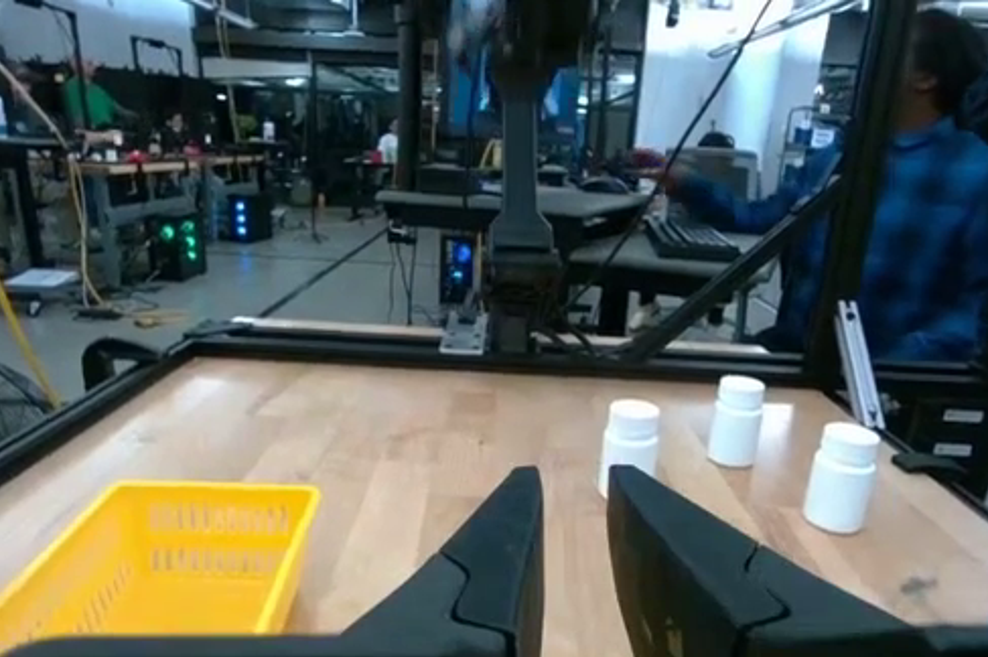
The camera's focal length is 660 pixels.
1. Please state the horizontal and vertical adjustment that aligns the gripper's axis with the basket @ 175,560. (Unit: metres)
left 0.197 metres; down 0.168 metres
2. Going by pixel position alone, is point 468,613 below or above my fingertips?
below
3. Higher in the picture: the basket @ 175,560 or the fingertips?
the fingertips
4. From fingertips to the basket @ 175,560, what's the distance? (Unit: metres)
0.334 metres
